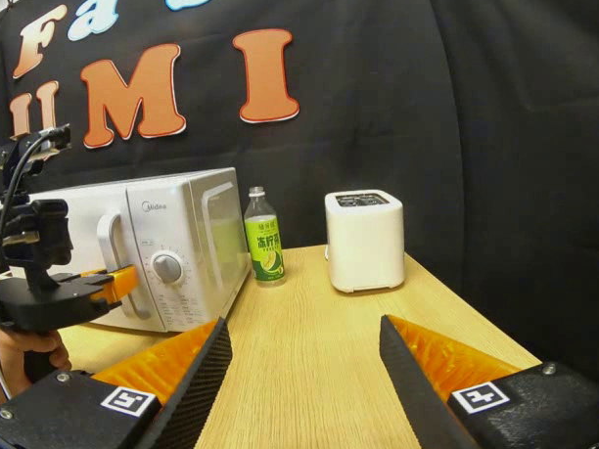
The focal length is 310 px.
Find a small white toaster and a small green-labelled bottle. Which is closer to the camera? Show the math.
Small white toaster: pixel (362, 211), depth ≈ 46.1 cm
Small green-labelled bottle: pixel (257, 218), depth ≈ 57.7 cm
Comparison: 46.1 < 57.7
Answer: small white toaster
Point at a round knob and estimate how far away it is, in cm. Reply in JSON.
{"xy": [166, 265], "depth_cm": 35.2}
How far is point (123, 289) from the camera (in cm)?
30.6
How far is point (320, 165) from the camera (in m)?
0.818
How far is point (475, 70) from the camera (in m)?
0.713
